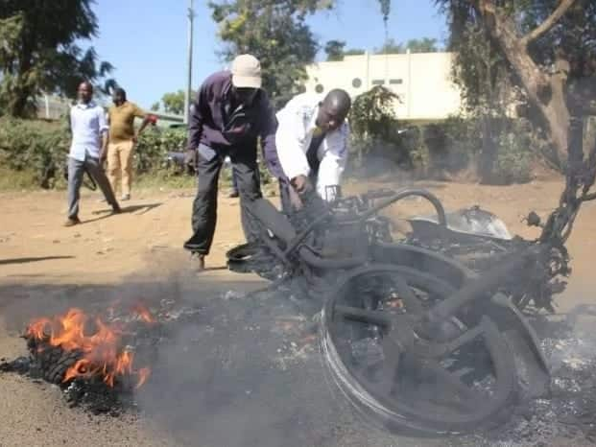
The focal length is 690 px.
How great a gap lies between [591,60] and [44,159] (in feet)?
40.6

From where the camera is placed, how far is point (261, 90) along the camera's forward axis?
5.92m

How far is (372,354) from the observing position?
12.6ft

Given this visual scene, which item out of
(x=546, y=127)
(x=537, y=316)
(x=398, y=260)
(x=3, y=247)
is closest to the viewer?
(x=398, y=260)

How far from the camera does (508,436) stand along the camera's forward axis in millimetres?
3183

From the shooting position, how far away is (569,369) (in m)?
4.01

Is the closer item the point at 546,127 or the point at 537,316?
the point at 537,316

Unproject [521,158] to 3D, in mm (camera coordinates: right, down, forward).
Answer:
(4362, -1264, 13395)

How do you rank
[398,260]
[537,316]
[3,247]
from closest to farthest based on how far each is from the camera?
[398,260] → [537,316] → [3,247]

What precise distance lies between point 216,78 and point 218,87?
0.32 ft

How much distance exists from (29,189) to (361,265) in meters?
13.3

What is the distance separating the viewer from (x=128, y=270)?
7019mm

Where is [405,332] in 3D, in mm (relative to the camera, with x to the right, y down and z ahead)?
(525, 531, 3354)

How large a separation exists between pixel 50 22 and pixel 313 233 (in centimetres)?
2439

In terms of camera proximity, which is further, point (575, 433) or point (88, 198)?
point (88, 198)

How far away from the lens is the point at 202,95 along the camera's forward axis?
5978mm

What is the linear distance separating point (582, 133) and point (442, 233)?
0.97 meters

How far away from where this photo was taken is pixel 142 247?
8.55m

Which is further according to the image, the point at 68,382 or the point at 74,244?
the point at 74,244

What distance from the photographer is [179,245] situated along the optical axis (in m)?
8.70

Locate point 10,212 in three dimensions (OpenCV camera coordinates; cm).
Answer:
(-510, -20, 1221)

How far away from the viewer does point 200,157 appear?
6357 millimetres

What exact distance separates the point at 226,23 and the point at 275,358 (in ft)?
74.1
